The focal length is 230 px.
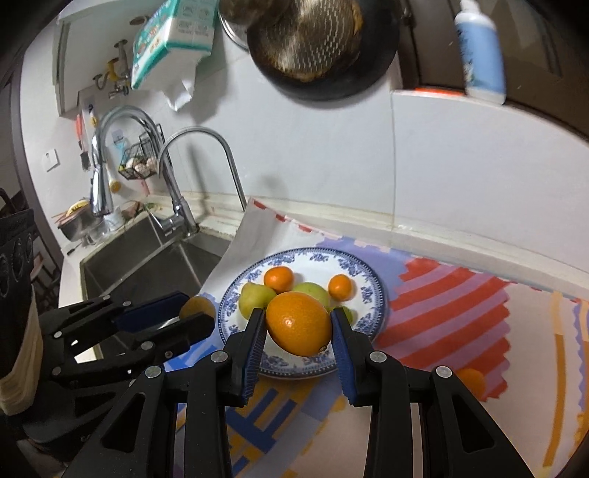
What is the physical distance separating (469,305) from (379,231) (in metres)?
0.180

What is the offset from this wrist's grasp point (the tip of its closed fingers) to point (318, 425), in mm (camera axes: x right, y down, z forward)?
(18, 126, 39)

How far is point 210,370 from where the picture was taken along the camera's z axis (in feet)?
0.226

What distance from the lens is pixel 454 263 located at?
28.5 cm

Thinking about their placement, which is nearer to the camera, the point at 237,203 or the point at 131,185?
the point at 237,203

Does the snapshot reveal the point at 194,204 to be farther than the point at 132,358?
Yes

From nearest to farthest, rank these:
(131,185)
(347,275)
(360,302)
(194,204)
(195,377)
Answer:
(195,377) → (360,302) → (347,275) → (194,204) → (131,185)

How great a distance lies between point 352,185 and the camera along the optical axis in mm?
338

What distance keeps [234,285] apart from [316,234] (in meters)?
0.169

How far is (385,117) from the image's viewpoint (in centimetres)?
24.4

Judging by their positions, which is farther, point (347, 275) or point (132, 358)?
point (347, 275)

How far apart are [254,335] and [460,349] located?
0.239 metres

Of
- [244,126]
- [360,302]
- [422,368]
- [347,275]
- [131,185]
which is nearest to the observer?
[422,368]

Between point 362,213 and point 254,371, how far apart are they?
323 millimetres

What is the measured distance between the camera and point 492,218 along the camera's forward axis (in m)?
0.226

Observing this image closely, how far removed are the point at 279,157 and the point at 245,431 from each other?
0.411 meters

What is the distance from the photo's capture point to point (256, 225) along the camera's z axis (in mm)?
381

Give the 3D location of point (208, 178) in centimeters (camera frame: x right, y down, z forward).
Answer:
(-23.9, -20.0, 55.1)

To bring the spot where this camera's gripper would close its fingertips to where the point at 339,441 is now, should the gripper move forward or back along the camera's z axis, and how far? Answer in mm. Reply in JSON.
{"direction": "forward", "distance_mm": 21}

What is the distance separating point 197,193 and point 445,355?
699 millimetres

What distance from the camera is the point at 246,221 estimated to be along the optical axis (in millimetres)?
366

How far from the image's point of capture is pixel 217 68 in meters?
0.319

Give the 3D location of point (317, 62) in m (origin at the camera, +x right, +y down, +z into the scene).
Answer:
(0.023, -0.235, 0.206)

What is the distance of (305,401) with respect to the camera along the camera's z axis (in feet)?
0.627

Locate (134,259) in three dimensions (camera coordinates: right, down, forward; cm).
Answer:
(-50.3, 2.0, 56.9)

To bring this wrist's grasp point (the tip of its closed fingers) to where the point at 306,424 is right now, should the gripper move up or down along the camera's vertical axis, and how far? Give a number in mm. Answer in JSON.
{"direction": "down", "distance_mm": 126}

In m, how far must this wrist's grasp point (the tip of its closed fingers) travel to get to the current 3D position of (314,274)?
0.208
